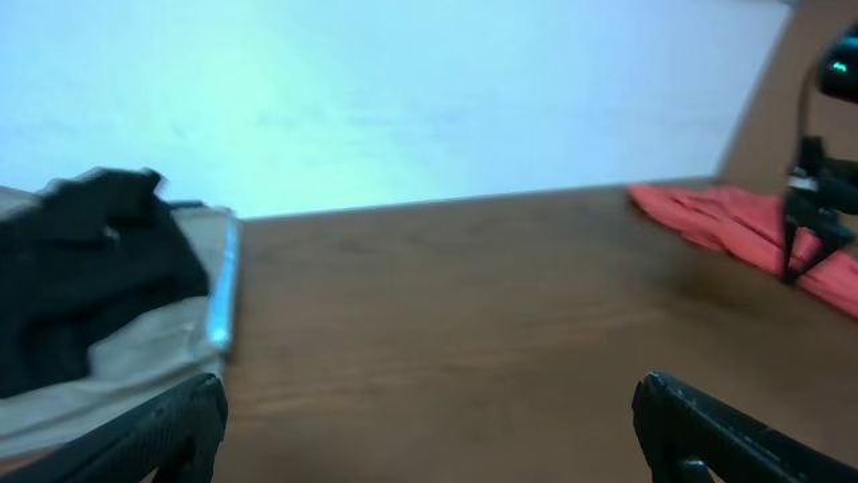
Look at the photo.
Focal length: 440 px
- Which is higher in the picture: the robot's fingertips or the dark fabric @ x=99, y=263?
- the dark fabric @ x=99, y=263
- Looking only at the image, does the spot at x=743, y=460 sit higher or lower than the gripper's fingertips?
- lower
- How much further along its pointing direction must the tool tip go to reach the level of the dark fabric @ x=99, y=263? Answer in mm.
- 239 mm
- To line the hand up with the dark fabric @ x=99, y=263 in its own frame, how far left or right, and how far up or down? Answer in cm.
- 27.3 cm to the left, 9.9 cm down
